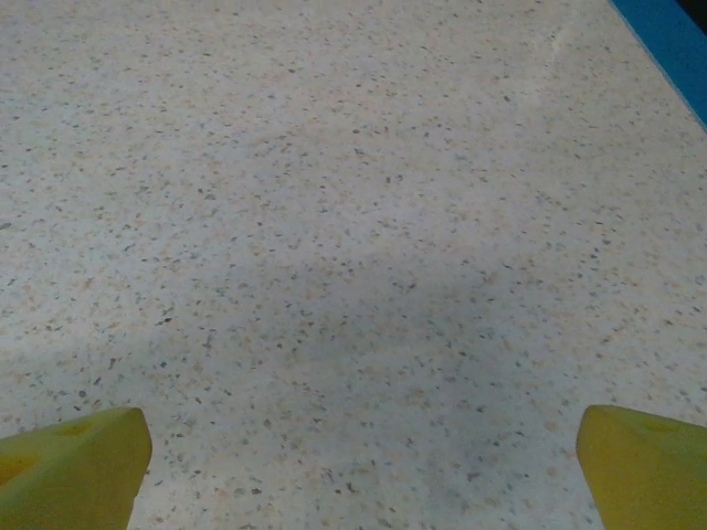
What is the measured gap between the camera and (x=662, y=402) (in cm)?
18.0

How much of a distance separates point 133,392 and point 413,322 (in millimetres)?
122

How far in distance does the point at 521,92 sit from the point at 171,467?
0.278m

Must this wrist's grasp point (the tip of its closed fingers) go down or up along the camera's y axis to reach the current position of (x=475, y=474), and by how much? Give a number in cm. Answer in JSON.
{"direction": "down", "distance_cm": 4.4}

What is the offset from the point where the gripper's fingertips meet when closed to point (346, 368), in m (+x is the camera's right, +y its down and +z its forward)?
(-0.005, 0.007, 0.091)

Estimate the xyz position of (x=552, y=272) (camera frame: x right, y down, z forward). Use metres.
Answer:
(0.096, 0.001, 0.209)

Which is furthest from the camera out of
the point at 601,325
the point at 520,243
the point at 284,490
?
the point at 520,243

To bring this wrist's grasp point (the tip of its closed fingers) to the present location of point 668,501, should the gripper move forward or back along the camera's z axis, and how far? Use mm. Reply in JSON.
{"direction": "back", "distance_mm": 25}

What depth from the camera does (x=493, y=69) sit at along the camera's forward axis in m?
0.281

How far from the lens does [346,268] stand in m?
0.207

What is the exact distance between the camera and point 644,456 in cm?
7.3

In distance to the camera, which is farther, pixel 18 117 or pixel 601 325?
pixel 18 117

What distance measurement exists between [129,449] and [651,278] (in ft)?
0.748

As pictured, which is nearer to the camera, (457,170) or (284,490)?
(284,490)

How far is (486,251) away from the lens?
21.4cm

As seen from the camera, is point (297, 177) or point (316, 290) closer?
point (316, 290)

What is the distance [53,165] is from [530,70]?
0.294m

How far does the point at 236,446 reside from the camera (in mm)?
167

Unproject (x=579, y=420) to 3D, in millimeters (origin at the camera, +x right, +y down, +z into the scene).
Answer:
(92, 62, 176)

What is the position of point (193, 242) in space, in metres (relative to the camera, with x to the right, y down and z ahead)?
(-0.079, -0.013, 0.212)

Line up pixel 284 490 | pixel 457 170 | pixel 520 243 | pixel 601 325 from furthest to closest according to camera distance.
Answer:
pixel 457 170 → pixel 520 243 → pixel 601 325 → pixel 284 490

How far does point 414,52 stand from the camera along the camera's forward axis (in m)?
0.287

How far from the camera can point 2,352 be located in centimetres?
18.3

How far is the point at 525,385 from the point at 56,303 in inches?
8.29

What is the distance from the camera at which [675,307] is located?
7.92 inches

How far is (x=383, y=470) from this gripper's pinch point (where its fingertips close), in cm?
8.4

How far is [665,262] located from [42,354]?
0.960 ft
